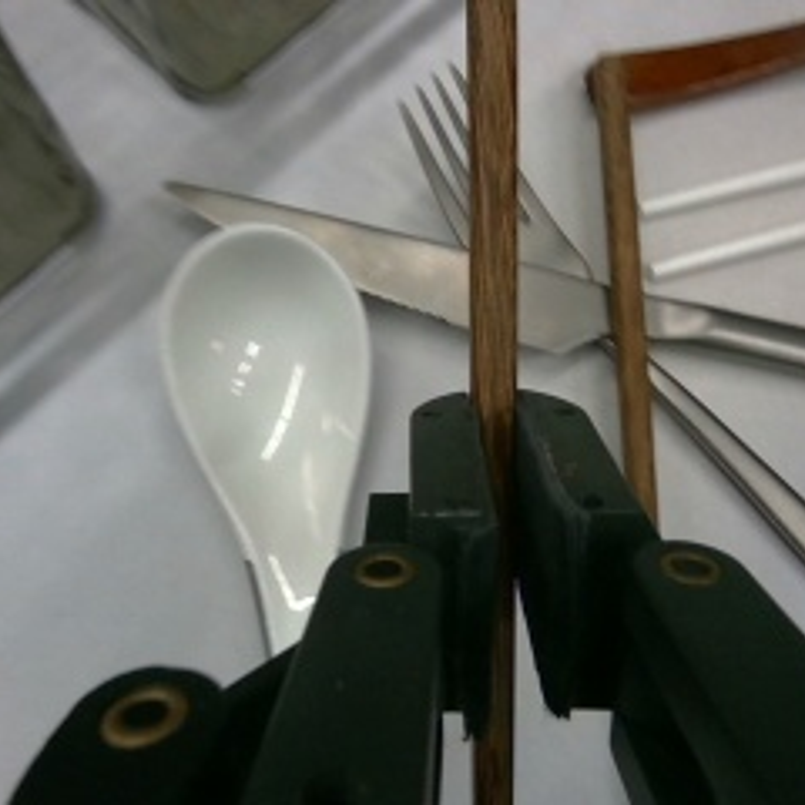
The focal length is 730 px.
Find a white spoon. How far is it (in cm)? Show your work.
Location: (266, 357)
Edges: (198, 459), (368, 397)
Size in the image = √((368 − 198)² + (459 − 397)²) = 181 px
Physical size ≈ 3.7 cm
Depth = focal length × physical size ÷ size in the image = 730 × 3.7 ÷ 181 = 14.9 cm
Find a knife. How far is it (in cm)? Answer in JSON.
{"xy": [427, 276], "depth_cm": 16.7}
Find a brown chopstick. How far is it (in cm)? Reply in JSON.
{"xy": [494, 202], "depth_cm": 9.1}
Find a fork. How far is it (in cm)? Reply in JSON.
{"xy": [545, 239], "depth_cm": 17.8}
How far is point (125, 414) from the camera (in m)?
0.16
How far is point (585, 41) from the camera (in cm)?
19.7
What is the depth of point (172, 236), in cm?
17.2
